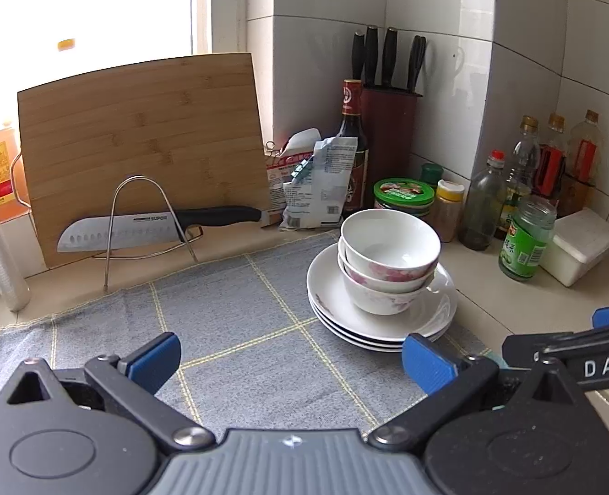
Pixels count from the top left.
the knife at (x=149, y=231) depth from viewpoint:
43.1 centimeters.
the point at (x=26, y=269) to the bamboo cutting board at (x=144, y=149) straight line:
29.3 centimeters.
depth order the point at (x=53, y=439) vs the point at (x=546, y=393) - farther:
The point at (x=546, y=393).
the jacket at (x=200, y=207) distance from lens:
Jacket not found.
